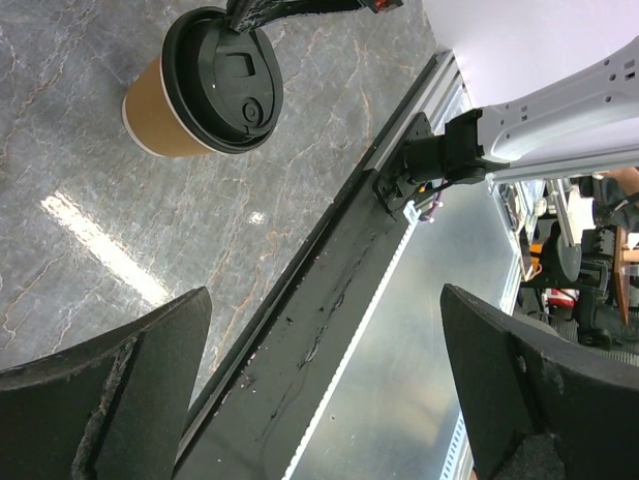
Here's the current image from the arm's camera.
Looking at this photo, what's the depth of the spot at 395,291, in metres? ~0.584 m
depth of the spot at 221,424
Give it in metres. ~0.364 m
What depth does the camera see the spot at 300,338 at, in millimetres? ~441 mm
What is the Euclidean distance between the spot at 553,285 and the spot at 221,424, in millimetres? ~1824 mm
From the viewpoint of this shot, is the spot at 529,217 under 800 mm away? no
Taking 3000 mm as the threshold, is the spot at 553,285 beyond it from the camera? no
